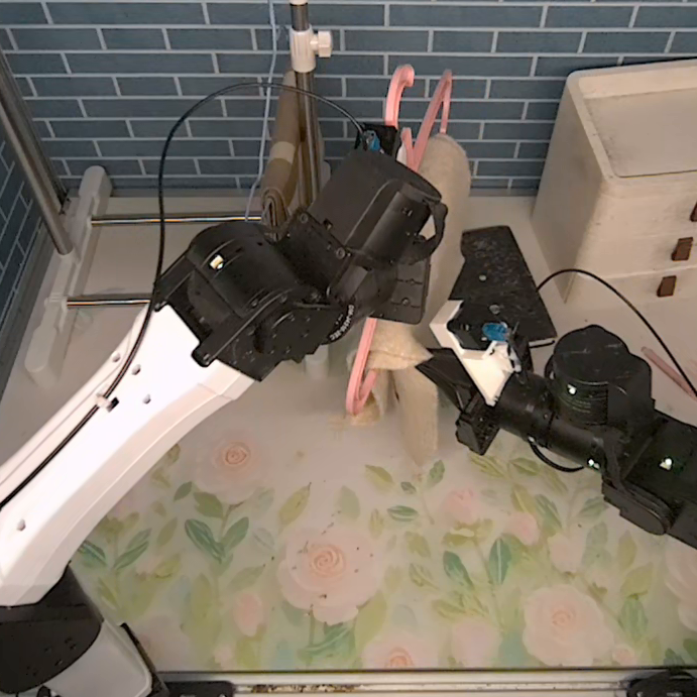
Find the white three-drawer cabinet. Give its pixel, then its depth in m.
(660, 183), 0.909 m
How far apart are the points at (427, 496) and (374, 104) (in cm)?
57.9
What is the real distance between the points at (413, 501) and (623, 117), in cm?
57.6
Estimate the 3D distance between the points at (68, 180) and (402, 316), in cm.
87.8
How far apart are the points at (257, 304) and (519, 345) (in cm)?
33.3
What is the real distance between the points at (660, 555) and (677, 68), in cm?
63.1
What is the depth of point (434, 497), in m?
0.907
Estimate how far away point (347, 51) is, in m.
1.066
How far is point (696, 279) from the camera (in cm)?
106.0
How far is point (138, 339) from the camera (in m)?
0.414
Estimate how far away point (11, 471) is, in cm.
41.0
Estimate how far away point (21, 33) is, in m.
1.040
